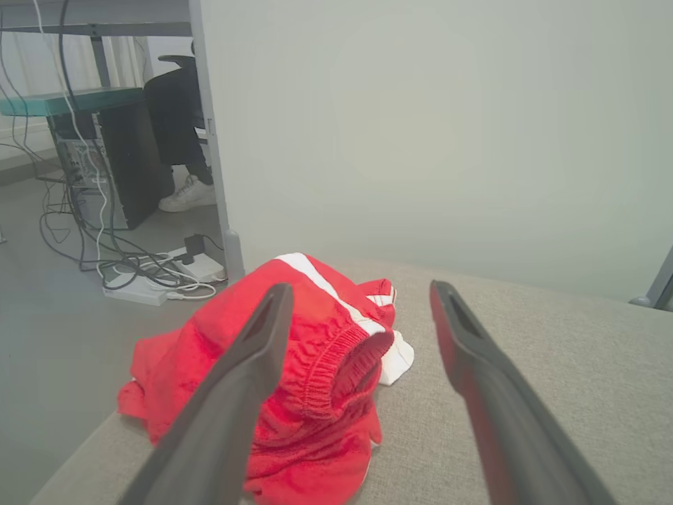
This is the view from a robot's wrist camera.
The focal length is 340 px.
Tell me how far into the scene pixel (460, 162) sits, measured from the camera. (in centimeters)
66.7cm
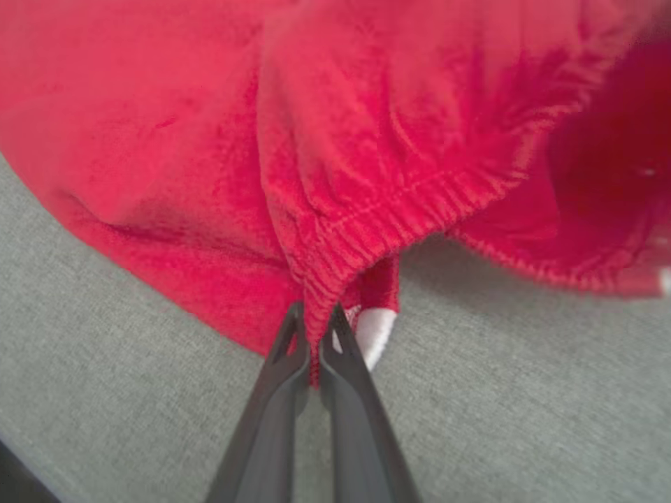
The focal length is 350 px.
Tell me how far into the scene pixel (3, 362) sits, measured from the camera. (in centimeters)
11.3cm
